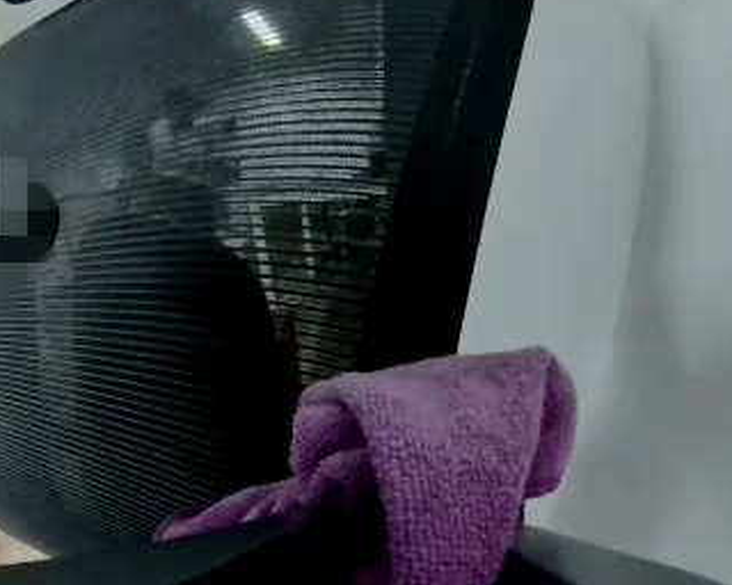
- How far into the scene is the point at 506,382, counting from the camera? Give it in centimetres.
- 7.7cm
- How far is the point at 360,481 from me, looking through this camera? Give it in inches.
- 2.9in
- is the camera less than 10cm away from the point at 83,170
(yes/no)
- no
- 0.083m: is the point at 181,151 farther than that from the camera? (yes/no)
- yes
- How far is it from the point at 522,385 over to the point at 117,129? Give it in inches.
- 9.9in
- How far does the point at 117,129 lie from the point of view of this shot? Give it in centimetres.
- 18.2cm
